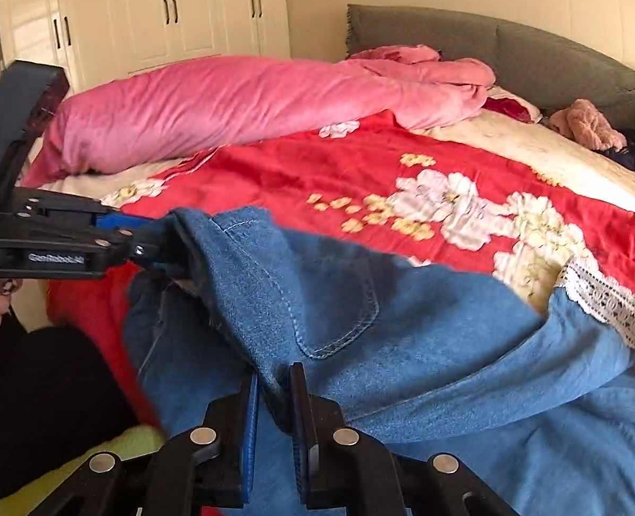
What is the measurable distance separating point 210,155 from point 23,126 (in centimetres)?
42.1

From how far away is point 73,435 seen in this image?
137mm

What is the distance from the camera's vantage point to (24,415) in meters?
0.127

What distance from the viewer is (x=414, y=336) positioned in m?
0.146

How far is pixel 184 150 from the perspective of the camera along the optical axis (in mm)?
566

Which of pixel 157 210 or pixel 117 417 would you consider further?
pixel 157 210

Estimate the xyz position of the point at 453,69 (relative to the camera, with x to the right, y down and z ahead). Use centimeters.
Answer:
(65.5, -88.0, 124.3)

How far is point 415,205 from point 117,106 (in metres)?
0.528

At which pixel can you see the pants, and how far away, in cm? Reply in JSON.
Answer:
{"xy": [462, 347], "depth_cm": 14.4}

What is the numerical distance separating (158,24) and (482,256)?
8.019ft

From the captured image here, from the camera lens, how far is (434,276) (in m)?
0.175

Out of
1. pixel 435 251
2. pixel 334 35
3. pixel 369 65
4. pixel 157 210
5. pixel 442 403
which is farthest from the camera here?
pixel 334 35

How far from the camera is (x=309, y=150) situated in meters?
0.473

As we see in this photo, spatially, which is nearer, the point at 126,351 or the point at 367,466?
the point at 367,466

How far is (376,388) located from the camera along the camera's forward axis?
5.22 inches

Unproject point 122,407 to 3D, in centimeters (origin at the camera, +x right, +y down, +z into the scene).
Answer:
(-12.8, 9.8, 17.2)

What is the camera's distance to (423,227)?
0.325 meters

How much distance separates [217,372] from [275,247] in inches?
3.10
